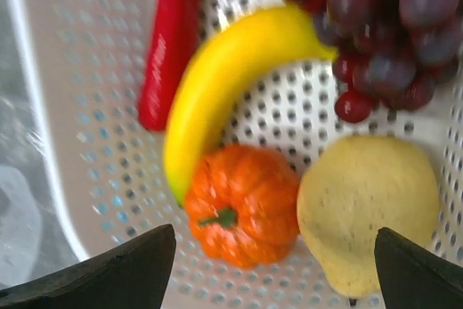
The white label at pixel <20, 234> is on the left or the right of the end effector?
left
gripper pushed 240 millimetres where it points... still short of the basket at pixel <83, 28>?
No
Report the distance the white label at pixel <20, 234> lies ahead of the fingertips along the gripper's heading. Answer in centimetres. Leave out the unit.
10.2
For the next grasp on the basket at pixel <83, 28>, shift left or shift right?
left
